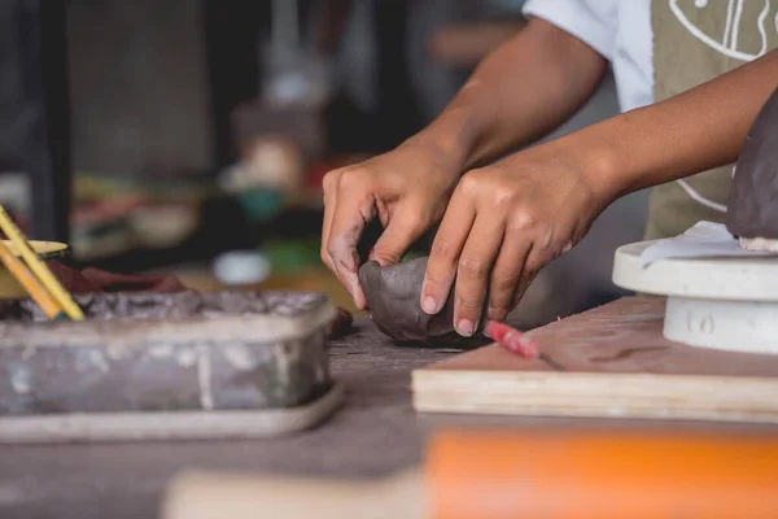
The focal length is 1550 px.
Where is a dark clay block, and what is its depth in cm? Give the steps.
Location: (406, 304)
Edges: (363, 265), (455, 344)
Size in pixels = √((455 − 363)² + (344 − 265)²) = 121 px
Real size ≈ 7.5 cm
Distance = focal length × real size / size in pixels = 1550 × 7.5 / 121 = 96.1 cm
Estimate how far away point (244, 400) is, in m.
0.748
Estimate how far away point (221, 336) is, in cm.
73.7
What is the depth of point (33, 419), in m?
0.754
